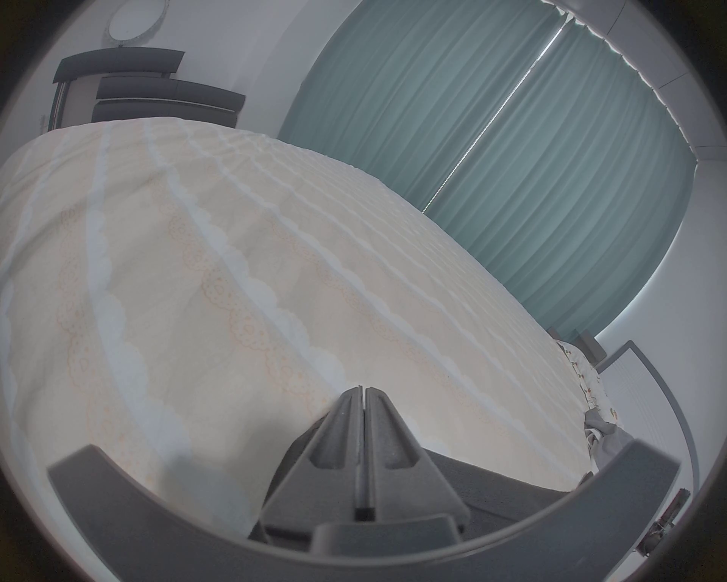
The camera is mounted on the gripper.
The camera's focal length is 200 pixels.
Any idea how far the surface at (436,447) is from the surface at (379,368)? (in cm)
6.2
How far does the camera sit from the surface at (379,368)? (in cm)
11.8
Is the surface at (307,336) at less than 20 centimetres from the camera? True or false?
True.
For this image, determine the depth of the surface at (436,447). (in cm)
9.5
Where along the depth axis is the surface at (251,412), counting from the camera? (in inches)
2.6
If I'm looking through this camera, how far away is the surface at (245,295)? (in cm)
10.1
